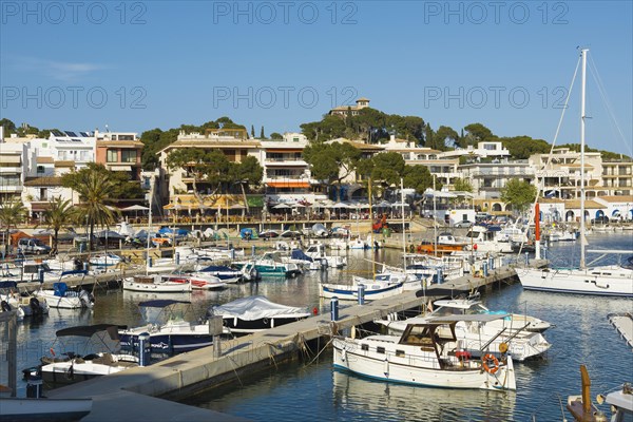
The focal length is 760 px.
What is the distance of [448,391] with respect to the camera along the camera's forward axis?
87.9ft

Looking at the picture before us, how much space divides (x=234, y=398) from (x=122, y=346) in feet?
25.6

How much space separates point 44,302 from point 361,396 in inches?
918

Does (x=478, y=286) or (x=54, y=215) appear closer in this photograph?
(x=478, y=286)

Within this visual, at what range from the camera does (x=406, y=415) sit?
24547 mm

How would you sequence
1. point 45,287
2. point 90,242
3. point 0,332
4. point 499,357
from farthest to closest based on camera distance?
point 90,242 > point 45,287 > point 499,357 > point 0,332

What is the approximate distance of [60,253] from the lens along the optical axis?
67.2 m

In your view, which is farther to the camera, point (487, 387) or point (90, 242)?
point (90, 242)

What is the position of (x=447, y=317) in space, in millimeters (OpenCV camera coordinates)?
(4751, 3835, 27656)

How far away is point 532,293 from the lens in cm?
5119

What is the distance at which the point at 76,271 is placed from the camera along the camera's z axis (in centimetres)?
5284

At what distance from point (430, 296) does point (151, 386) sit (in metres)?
21.4

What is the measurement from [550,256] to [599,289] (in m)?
28.0

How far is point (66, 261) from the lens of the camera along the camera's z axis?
58.7m

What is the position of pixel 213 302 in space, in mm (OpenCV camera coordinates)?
(-6458, 5729, 48000)

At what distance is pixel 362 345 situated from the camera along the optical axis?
2875cm

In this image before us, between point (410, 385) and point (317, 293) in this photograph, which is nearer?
point (410, 385)

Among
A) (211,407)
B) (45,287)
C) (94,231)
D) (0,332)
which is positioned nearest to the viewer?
(0,332)

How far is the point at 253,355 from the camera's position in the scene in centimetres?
2861

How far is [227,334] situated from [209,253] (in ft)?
114

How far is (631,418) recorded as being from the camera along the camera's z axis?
13.3 m

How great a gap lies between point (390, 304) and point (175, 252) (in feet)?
102

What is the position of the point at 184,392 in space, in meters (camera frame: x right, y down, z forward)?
(-4.33, 5.95, 24.98)
